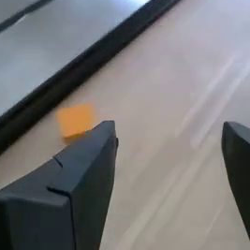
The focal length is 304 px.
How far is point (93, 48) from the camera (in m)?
0.352
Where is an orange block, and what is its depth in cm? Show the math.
Location: (76, 121)
Edges: (58, 127), (96, 117)
Apparent span = sqrt((96 - 58)**2 + (127 - 117)**2) = 39 px
Real span ~ 3.3 cm
Distance from the camera = focal length * real span / apparent span = 304 * 3.3 / 39 = 25.7 cm
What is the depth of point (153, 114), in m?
0.306
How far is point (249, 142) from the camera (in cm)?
8.4
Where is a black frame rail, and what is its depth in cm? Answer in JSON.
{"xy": [112, 45], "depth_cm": 35.9}
